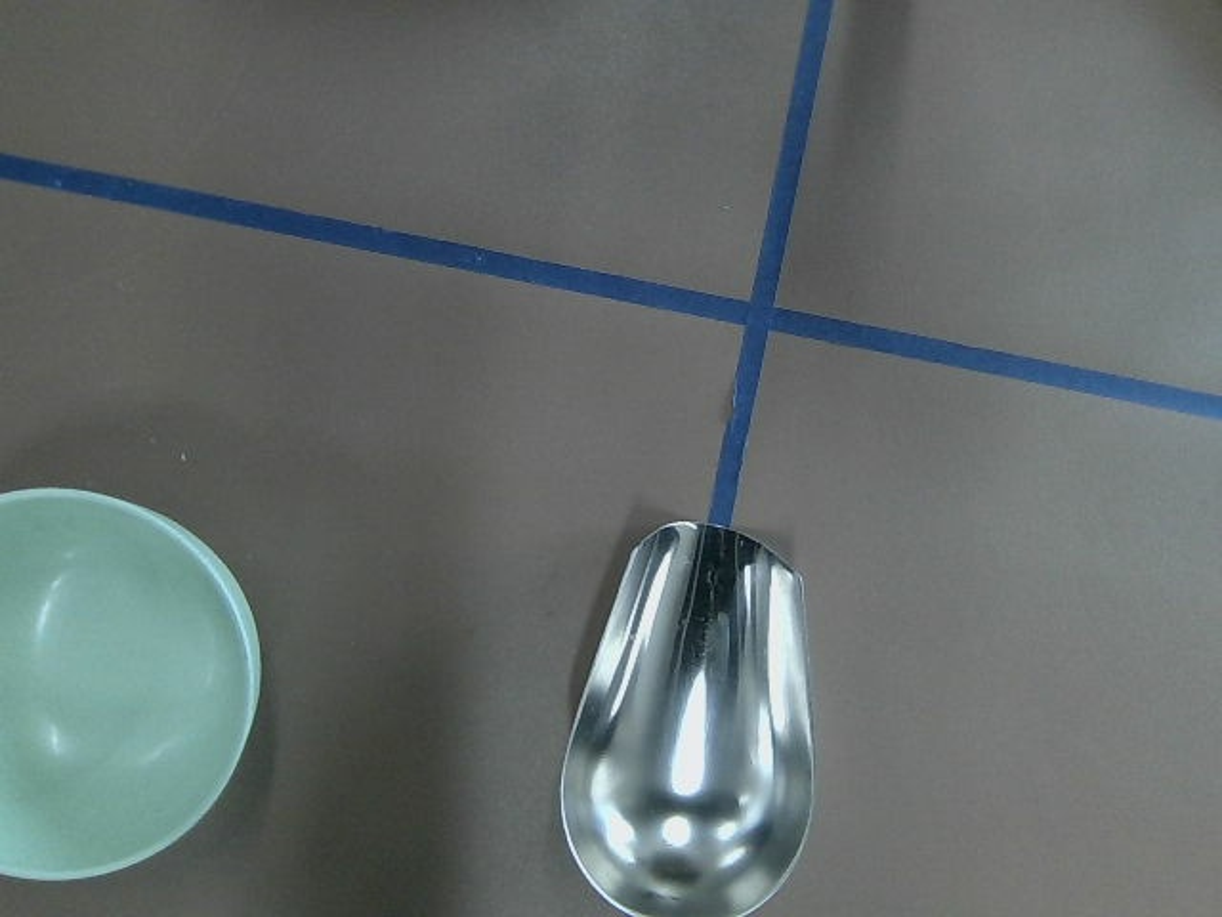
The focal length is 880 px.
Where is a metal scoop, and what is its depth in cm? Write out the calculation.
Pixel: (690, 763)
Opposite edges: (575, 719), (810, 719)
Size in the image = 810 - 575 = 235 px
Physical size: about 9.4 cm
Depth = focal length * physical size / size in the image = 880 * 9.4 / 235 = 35.2 cm
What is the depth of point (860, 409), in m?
0.374
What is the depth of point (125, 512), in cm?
31.6
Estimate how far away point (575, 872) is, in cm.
37.0
